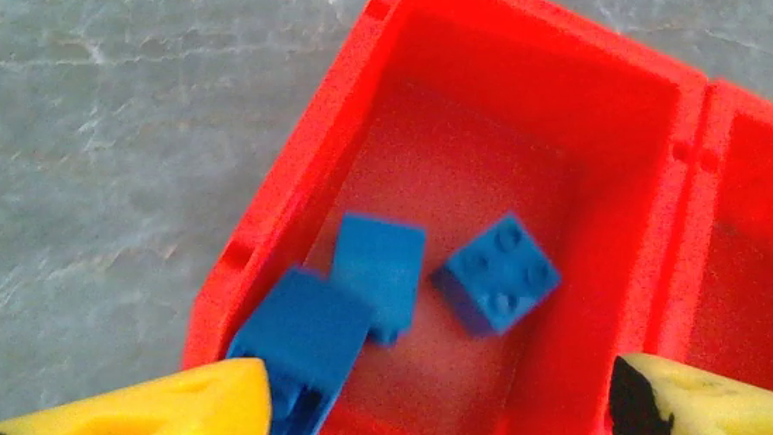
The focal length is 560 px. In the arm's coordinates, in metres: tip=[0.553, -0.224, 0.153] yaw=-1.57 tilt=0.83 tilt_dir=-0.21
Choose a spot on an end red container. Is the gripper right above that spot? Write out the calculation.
End red container: pixel (475, 102)
Where the gripper would land: (358, 385)
Offset right in the picture ≈ 0.047 m
Offset up in the picture ≈ 0.121 m
Picture right, in the arm's axes = (cos(yaw), sin(yaw)) = (cos(-1.57), sin(-1.57)) = (0.001, -1.000)
Picture up, in the arm's axes = (-sin(yaw), cos(yaw)) = (1.000, 0.001)
Move = offset right × picture right + offset up × picture up = 0.047 × (0.001, -1.000) + 0.121 × (1.000, 0.001) = (0.121, -0.047) m
New position = tip + move = (0.553, -0.224) + (0.121, -0.047) = (0.674, -0.271) m
Length of the move = √(0.121² + (-0.047)²) = 0.130 m
Lined up (within 0.02 m)? 0.130 ≥ 0.02, so no
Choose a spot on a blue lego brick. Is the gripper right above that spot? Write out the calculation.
Blue lego brick: pixel (493, 280)
Where the gripper would land: (358, 385)
Offset right in the picture ≈ 0.043 m
Offset up in the picture ≈ 0.035 m
Picture right, in the arm's axes = (cos(yaw), sin(yaw)) = (cos(-1.57), sin(-1.57)) = (0.001, -1.000)
Picture up, in the arm's axes = (-sin(yaw), cos(yaw)) = (1.000, 0.001)
Move = offset right × picture right + offset up × picture up = 0.043 × (0.001, -1.000) + 0.035 × (1.000, 0.001) = (0.035, -0.043) m
New position = tip + move = (0.553, -0.224) + (0.035, -0.043) = (0.588, -0.267) m
Length of the move = √(0.035² + (-0.043)²) = 0.055 m
Lined up (within 0.02 m)? 0.055 ≥ 0.02, so no
